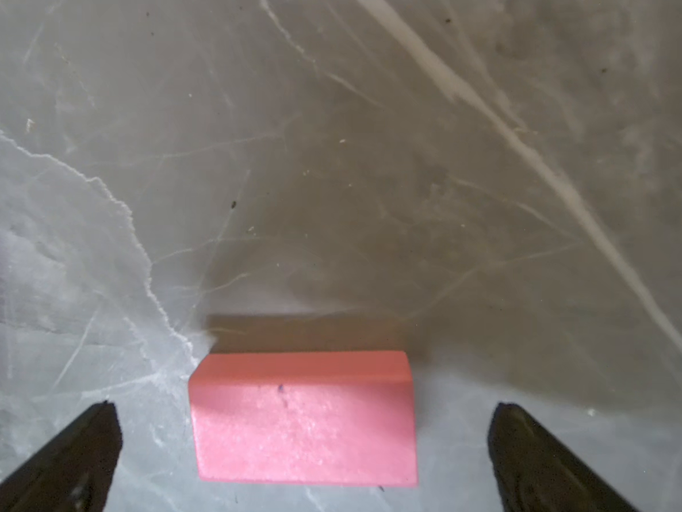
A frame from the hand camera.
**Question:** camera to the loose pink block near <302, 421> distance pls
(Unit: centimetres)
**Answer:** 10.3 centimetres

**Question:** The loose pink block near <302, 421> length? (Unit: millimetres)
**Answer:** 60 millimetres

